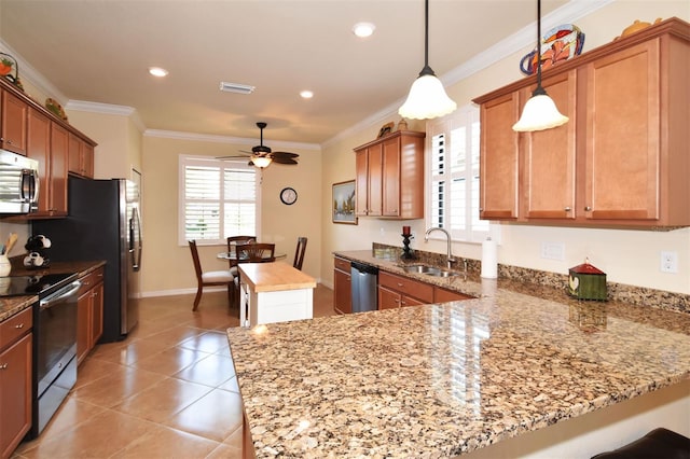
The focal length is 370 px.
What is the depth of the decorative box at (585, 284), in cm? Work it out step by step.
Edge pixels: (586, 261), (586, 300)
Real size ~ 23.1 cm
Apparent size = 300 - 261 = 39 px
Depth = focal length * real size / apparent size = 370 * 23.1 / 39 = 219.2 cm
